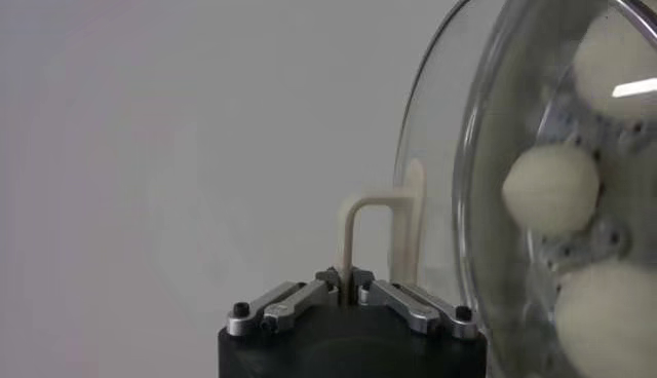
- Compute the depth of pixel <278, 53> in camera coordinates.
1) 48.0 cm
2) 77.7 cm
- 1
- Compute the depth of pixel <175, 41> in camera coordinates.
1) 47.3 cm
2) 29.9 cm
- 1
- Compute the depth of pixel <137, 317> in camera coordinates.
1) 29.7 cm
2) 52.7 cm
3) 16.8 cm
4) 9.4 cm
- 2
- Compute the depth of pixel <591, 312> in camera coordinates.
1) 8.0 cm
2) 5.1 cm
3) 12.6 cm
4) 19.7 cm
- 4
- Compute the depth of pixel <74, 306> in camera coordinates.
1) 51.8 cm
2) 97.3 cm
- 1
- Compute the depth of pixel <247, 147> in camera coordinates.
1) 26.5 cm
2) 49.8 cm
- 2
